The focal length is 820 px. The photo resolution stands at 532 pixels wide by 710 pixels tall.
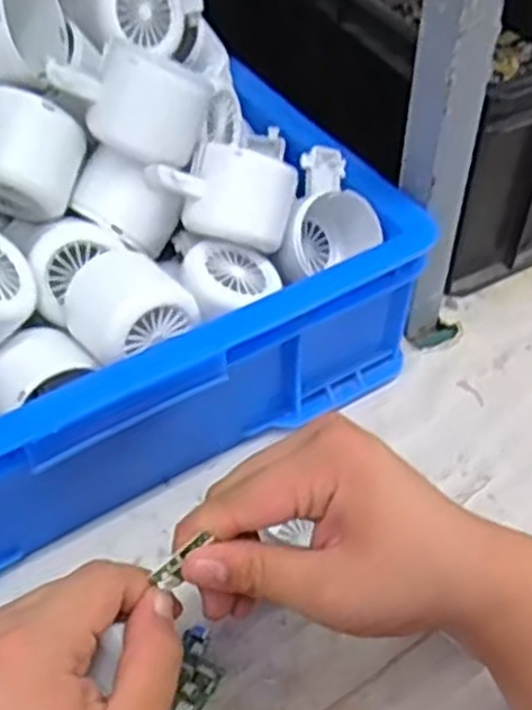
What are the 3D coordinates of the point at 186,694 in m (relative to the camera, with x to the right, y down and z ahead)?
(-0.041, 0.175, 0.409)

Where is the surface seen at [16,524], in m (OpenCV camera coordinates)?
(-0.137, 0.094, 0.455)

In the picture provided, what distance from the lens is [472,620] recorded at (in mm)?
320

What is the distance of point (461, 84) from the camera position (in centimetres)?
45.1

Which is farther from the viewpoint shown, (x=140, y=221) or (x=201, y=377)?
(x=140, y=221)

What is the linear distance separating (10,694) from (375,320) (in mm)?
342

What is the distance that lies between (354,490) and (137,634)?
10.1 centimetres

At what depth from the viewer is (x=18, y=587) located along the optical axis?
45.5 cm

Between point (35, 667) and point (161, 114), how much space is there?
0.290m

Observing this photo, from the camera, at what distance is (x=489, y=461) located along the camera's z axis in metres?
0.515

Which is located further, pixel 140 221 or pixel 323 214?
pixel 323 214

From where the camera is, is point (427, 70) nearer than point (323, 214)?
Yes

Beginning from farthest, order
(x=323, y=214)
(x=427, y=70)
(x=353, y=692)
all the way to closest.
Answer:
(x=323, y=214) > (x=427, y=70) > (x=353, y=692)

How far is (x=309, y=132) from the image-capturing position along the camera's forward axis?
0.557m

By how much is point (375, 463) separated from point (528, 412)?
267 millimetres

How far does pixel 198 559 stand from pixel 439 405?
267mm

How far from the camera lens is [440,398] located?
1.800ft

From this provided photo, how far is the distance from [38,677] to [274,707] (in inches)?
6.78

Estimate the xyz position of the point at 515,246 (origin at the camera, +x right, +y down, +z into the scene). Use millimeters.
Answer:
(192, -82, 628)

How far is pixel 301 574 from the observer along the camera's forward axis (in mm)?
313

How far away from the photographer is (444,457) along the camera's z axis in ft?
1.696

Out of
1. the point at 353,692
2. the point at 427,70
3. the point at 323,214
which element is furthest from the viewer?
the point at 323,214

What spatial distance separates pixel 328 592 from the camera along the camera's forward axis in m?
0.309
